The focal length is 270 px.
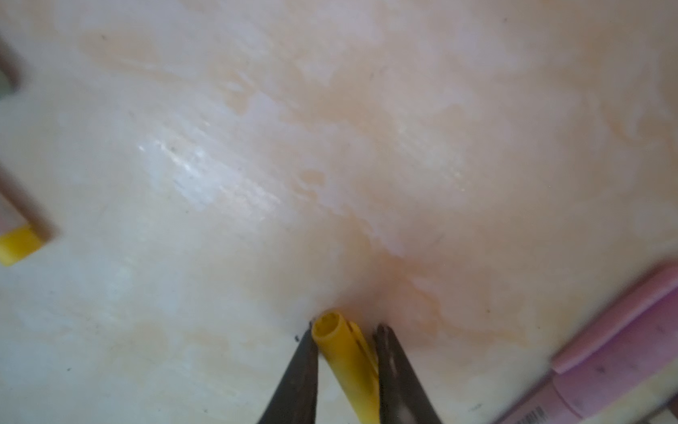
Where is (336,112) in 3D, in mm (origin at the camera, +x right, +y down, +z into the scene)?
(0, -24, 68)

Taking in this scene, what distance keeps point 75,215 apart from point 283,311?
68mm

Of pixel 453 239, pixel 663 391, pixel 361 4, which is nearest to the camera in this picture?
pixel 361 4

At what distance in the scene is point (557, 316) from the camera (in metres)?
0.09

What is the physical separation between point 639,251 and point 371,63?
9.8 centimetres

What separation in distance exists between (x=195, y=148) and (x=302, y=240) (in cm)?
3.8

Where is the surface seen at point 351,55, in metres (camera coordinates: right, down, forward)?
(0.003, -0.035, 0.062)

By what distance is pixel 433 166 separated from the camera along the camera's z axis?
0.07 metres

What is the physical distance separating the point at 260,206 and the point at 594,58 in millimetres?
92

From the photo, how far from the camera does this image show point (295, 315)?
9.6 centimetres

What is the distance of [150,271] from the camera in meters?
0.09

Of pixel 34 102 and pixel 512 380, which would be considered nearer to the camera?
pixel 34 102

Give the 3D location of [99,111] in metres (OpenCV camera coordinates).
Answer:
(-0.062, -0.025, 0.070)

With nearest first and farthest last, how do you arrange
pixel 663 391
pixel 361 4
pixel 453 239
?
pixel 361 4, pixel 453 239, pixel 663 391

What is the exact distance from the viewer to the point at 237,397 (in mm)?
115

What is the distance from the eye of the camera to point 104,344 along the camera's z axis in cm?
10.5

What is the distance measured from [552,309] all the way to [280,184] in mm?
97

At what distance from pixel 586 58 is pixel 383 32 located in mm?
49

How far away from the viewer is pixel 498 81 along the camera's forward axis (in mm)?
63

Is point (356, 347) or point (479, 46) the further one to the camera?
point (356, 347)

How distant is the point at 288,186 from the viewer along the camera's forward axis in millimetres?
77

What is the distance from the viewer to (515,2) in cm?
5.6

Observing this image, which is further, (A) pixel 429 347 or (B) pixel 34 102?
(A) pixel 429 347
